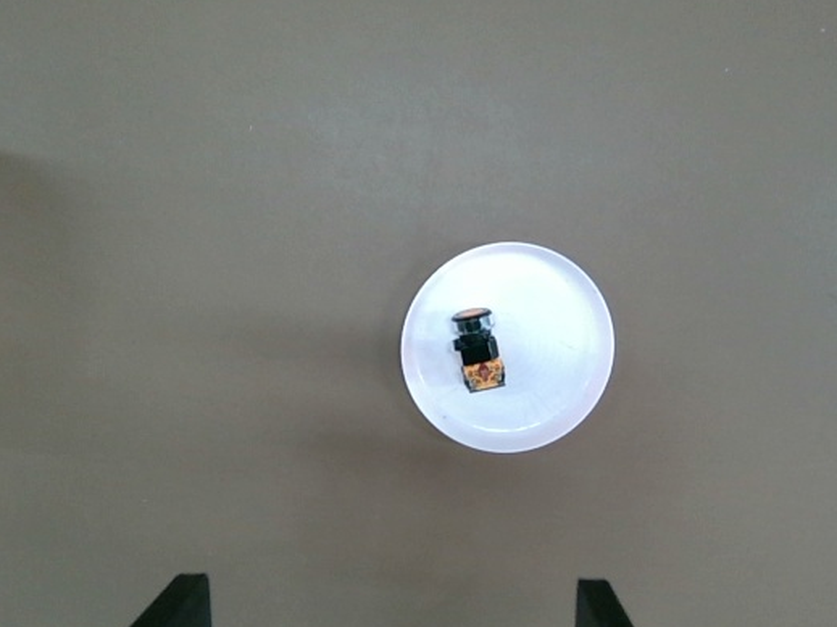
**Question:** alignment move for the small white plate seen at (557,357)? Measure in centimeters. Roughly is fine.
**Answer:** right 12 cm / up 2 cm

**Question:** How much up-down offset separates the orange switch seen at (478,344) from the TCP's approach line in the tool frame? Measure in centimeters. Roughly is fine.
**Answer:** up 4 cm

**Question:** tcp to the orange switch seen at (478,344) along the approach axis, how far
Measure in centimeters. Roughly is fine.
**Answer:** 37 cm

